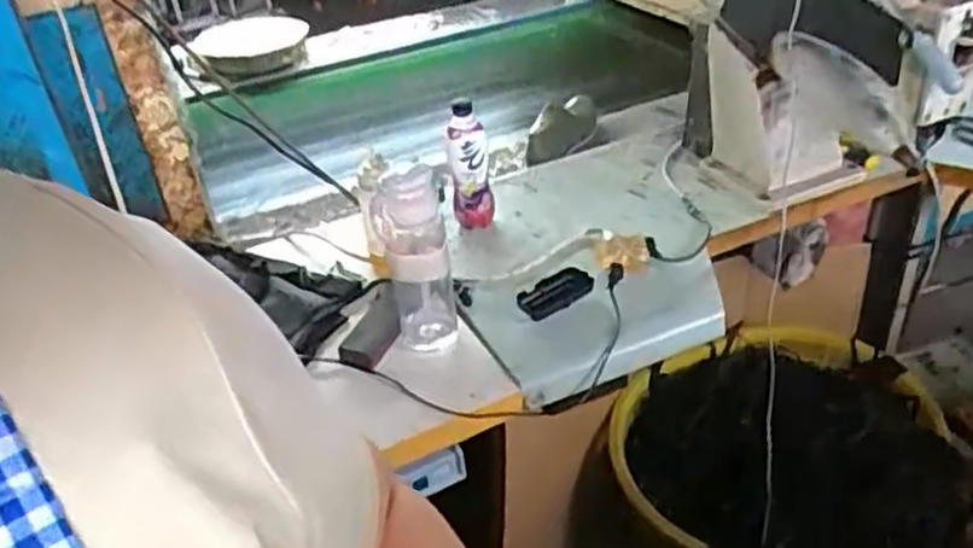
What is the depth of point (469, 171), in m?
1.321
